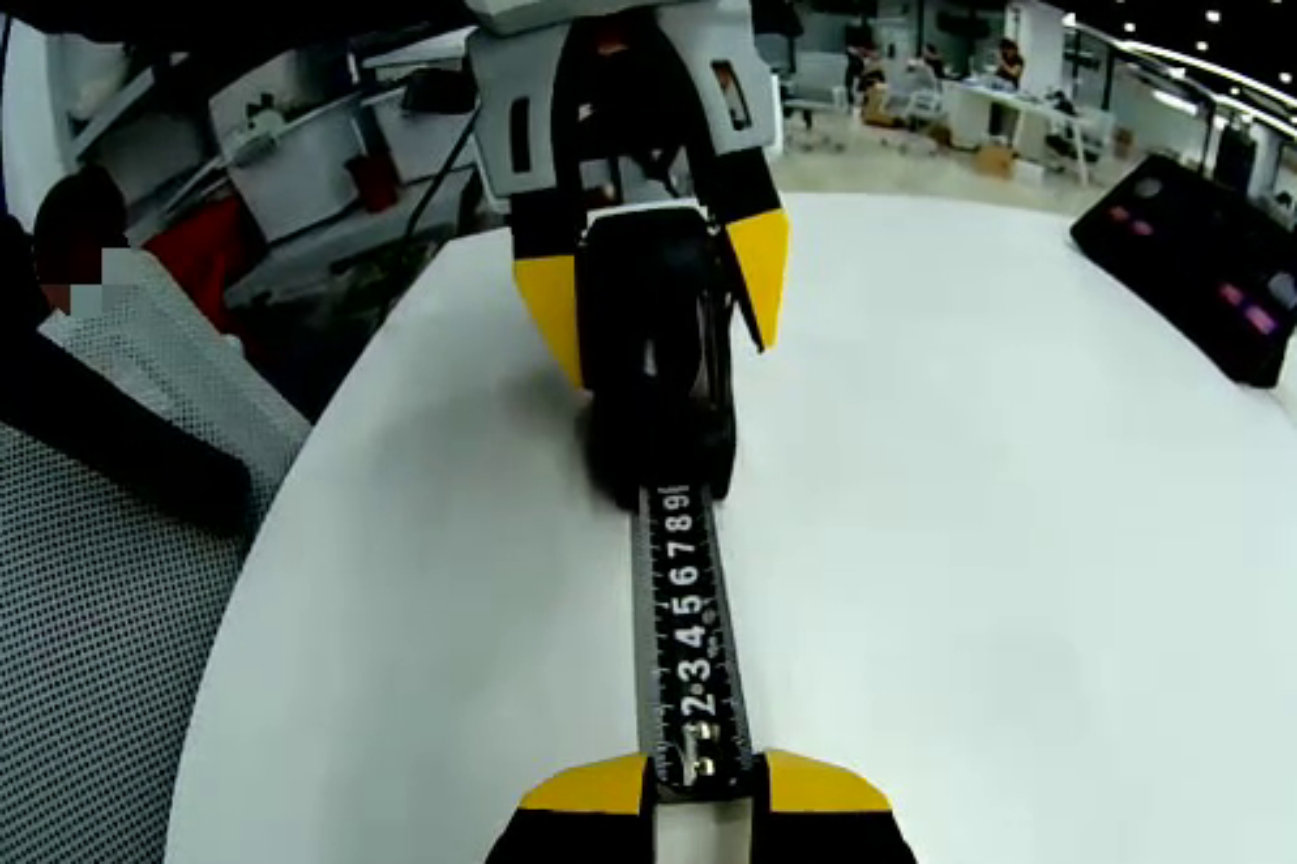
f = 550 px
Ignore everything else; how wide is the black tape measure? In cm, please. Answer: 2.6 centimeters
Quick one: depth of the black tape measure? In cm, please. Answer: 12.4 centimeters
